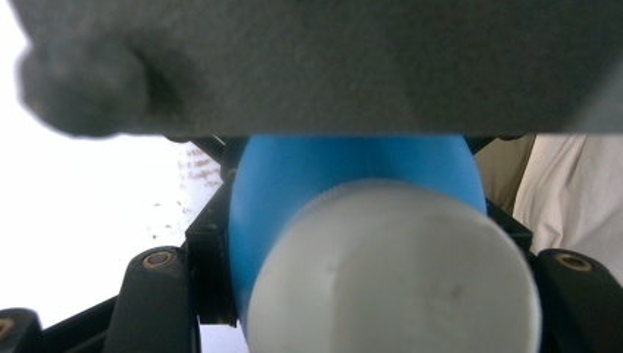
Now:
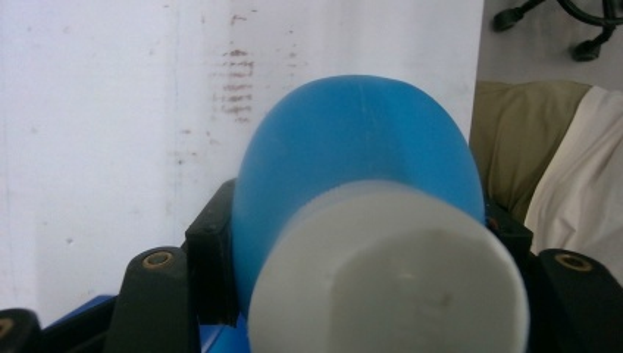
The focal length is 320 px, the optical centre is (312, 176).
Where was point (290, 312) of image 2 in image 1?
moved
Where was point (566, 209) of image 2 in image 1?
[548, 213]
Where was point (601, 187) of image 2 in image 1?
[577, 189]
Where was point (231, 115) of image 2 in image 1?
[200, 180]
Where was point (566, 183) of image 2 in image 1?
[543, 187]
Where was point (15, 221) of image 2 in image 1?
out of view
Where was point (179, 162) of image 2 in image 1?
[154, 236]
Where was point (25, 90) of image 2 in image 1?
out of view
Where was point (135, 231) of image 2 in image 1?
hidden
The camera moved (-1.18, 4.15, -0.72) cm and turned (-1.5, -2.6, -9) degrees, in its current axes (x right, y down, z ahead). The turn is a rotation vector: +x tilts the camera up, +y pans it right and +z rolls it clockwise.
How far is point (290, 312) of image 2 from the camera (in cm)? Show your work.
In image 1: it moved, so can't triangulate
Estimated depth ≈ 5.4 cm
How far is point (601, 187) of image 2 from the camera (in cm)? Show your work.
In image 1: (577, 189)
Lens distortion: small
With the camera's turn undone = (577, 189) rotated by (1.5, 2.6, 9) degrees = (597, 225)
Disparity in y = 225 - 187 = 38 px
Pixels from centre = 225 - 176 = 49 px
Depth = (focal length * move down - pixels from centre * move ahead) / disparity = (320 * 4.15 - 49 * (-0.72)) / 38 = (1328 - (-35.28)) / 38 = 1363.28 / 38 = 35.9 cm
